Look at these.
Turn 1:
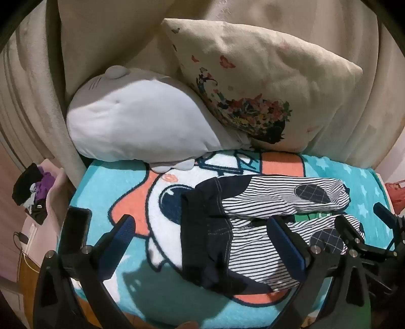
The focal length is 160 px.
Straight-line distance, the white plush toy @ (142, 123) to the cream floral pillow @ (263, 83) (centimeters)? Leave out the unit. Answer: 22.7
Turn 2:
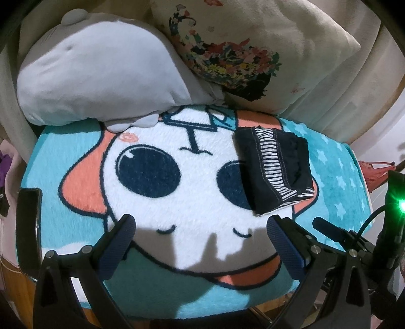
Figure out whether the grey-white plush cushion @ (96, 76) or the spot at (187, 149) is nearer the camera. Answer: grey-white plush cushion @ (96, 76)
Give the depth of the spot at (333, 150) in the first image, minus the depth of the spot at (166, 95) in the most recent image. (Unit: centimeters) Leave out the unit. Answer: 14.4
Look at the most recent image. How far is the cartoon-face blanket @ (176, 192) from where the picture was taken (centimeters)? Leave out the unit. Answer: 22.6
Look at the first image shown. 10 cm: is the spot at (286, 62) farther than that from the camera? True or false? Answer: true
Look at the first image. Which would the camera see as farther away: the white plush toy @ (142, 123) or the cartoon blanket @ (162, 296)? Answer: white plush toy
